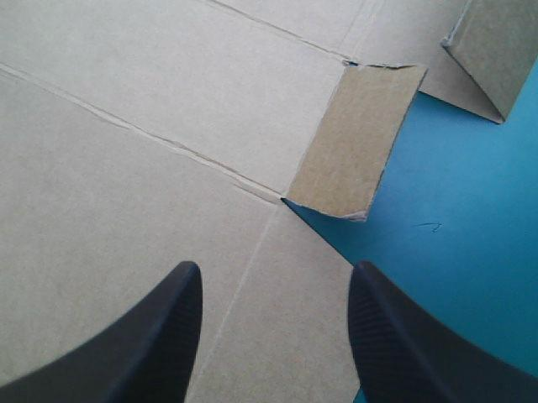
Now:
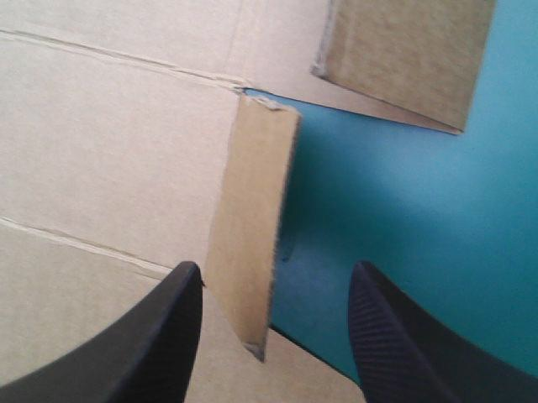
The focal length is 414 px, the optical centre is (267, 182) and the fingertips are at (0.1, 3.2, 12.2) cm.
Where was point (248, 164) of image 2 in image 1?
[360, 108]
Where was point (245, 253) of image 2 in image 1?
[352, 162]
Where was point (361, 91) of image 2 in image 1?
[462, 65]
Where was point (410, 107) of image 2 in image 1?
[483, 88]
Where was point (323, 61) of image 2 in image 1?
[451, 37]
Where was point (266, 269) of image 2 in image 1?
[379, 164]
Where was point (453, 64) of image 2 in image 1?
[513, 69]
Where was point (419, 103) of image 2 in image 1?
[488, 87]
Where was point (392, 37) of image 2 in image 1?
[488, 37]
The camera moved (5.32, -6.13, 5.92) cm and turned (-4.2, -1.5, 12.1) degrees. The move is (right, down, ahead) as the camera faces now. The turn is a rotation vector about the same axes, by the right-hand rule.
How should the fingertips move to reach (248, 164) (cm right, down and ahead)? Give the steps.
Same point in image 1: (360, 108)
Lens distortion: small
Corrected for the turn = (360, 108) rotated by (4.2, 1.5, -12.1) degrees = (352, 56)
Disparity in y = 56 - 164 = -108 px
Pixels from centre = 56 - 182 = -126 px
Depth = (focal length · move down - pixels from centre · move ahead) / disparity = (414 · (-6.13) - (-126) · 5.92) / (-108) = (-2537.82 - (-745.92)) / (-108) = -1791.9 / (-108) = 16.6 cm
Right of the camera = (x - centre x) · depth / focal length = (248 - 267) · 16.6 / 414 = -0.8 cm
Down from the camera = (y - centre y) · depth / focal length = (164 - 182) · 16.6 / 414 = -0.7 cm
Offset = (right, down, depth) - fingertips = (-0.8, -0.7, 16.6) - (0.1, 3.2, 12.2) = (-0.9, -3.9, 4.4) cm
Between the fingers? no
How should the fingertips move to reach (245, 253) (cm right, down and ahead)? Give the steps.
Same point in image 1: (352, 162)
Lens distortion: small
Corrected for the turn = (352, 162) rotated by (4.2, 1.5, -12.1) degrees = (355, 113)
Disparity in y = 113 - 253 = -140 px
Pixels from centre = 113 - 182 = -69 px
Depth = (focal length · move down - pixels from centre · move ahead) / disparity = (414 · (-6.13) - (-69) · 5.92) / (-140) = (-2537.82 - (-408.48)) / (-140) = -2129.34 / (-140) = 15.2 cm
Right of the camera = (x - centre x) · depth / focal length = (245 - 267) · 15.2 / 414 = -0.8 cm
Down from the camera = (y - centre y) · depth / focal length = (253 - 182) · 15.2 / 414 = 2.6 cm
Offset = (right, down, depth) - fingertips = (-0.8, 2.6, 15.2) - (0.1, 3.2, 12.2) = (-0.9, -0.6, 3.0) cm
Between the fingers? no
